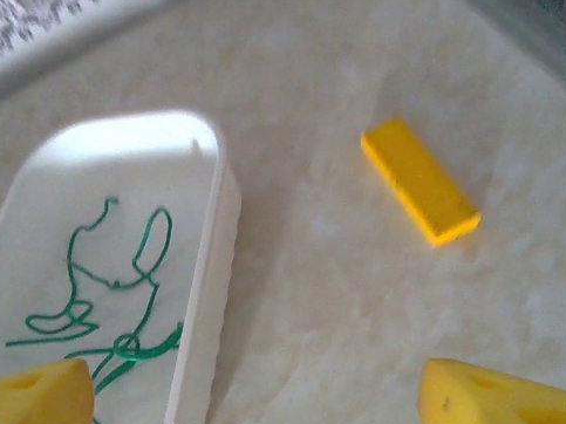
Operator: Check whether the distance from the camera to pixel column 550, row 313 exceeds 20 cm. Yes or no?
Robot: yes
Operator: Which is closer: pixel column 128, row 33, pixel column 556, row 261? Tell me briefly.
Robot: pixel column 556, row 261
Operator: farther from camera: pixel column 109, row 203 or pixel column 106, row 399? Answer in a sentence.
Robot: Pixel column 109, row 203 sits farther back.
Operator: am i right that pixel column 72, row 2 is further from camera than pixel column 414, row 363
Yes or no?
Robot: yes
